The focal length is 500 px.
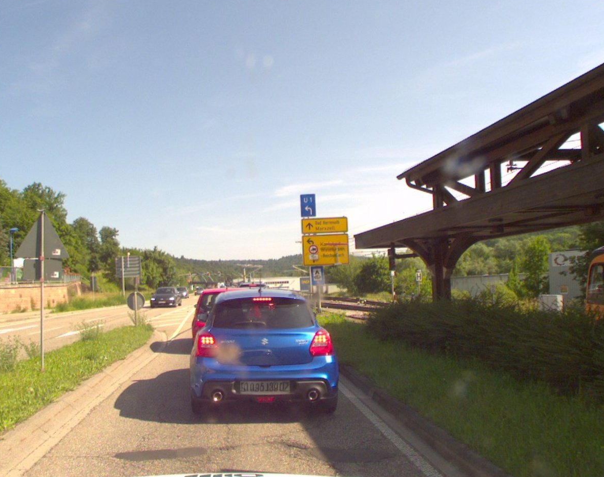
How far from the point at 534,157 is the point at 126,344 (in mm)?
9136

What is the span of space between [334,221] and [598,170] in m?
13.4

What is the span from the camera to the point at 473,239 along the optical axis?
14289mm

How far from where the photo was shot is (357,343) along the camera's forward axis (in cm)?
1067

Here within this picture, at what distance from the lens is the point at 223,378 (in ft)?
17.4

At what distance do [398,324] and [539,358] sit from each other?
430 cm

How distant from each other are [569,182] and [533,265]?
215 ft

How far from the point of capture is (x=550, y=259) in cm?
6868

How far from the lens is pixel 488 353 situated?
775cm

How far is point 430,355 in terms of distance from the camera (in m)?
9.66

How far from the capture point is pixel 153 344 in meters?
11.7

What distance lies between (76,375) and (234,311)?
3.15 m

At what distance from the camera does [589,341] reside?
623 cm

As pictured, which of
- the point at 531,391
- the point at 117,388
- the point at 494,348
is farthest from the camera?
the point at 494,348

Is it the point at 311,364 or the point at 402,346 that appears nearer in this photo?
the point at 311,364

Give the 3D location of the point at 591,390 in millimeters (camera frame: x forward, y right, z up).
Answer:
(5812, 3008, -1640)

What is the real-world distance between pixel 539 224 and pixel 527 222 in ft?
2.15

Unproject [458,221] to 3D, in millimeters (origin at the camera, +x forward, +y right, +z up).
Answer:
(9926, 2767, 267)

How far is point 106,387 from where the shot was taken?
696 centimetres

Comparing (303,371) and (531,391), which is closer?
(303,371)

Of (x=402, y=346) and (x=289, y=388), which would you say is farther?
(x=402, y=346)

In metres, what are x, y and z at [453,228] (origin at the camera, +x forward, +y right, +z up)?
(11.32, 3.06, 0.15)

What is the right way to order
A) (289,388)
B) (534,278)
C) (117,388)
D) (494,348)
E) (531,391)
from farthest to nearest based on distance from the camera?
1. (534,278)
2. (494,348)
3. (117,388)
4. (531,391)
5. (289,388)
